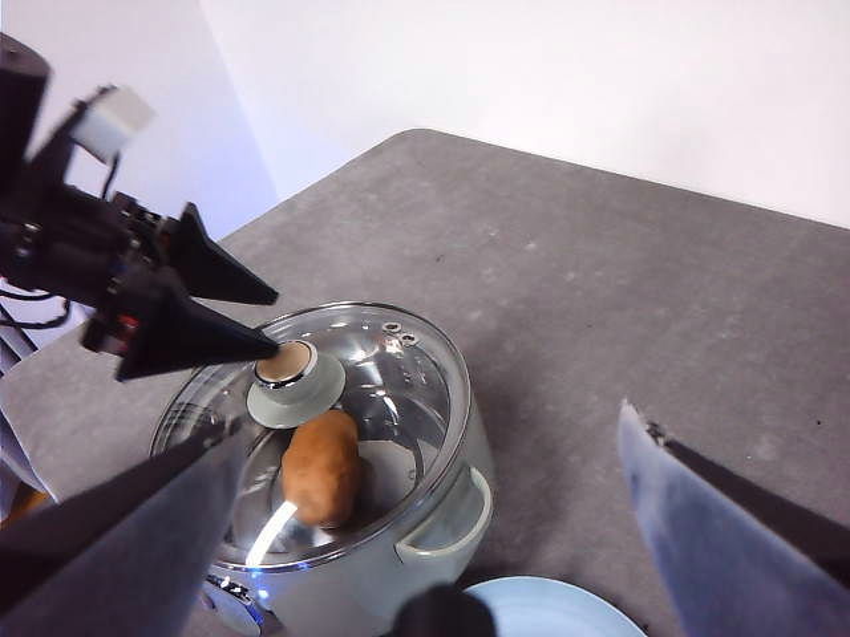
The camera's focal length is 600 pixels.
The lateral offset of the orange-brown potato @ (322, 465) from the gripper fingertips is 8.4 cm left.
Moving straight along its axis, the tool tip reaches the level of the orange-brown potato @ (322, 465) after 26.0 cm.
